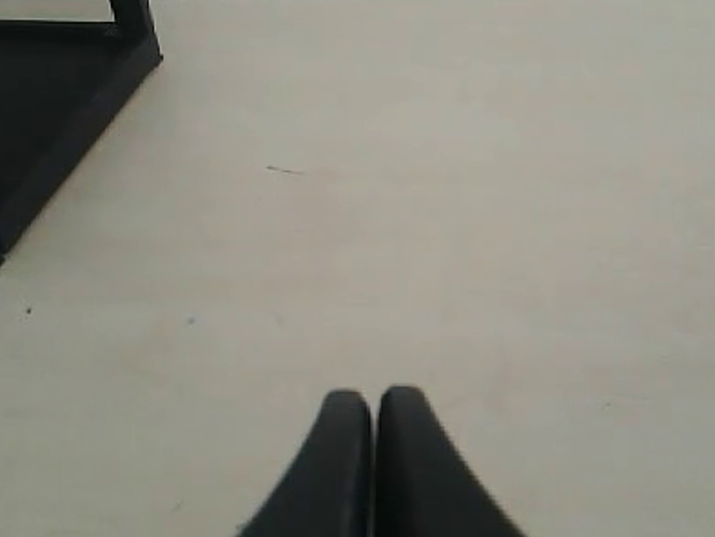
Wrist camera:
Q1. Based on this photo, what's the distance between the spot at pixel (467, 62) and the spot at pixel (238, 280) (centimeters)? No need to be exact. Spell it out.
A1. twenty-four centimetres

Q2. Of the spot at pixel (467, 62) and the spot at pixel (98, 327), which one is farther from the camera?
A2. the spot at pixel (467, 62)

Q3. What depth would a depth sensor at the camera report for the spot at pixel (659, 499) (centimeters)? No need to be exact. Spell it out.
A3. thirty-one centimetres

Q4. If you measured from the camera, would the spot at pixel (238, 280) or the spot at pixel (178, 102) be closer?
A4. the spot at pixel (238, 280)

Q5. Camera-to-spot at pixel (367, 138) range (centimeters)? No need to be exact. Spell it out.
A5. fifty centimetres

Q6. How far is the spot at pixel (253, 356) from where the picture was taken (centimeters)? No need to be exact. Spell it out.
A6. thirty-eight centimetres

